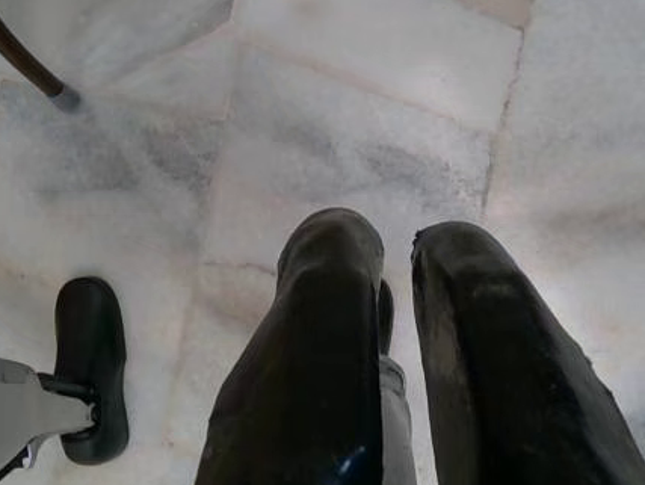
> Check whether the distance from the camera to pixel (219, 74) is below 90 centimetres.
yes
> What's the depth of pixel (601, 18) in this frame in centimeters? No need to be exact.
It's about 61 centimetres away.
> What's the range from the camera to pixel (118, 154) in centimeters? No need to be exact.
67 centimetres from the camera.
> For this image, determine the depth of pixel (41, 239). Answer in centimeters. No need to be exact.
About 69 centimetres.
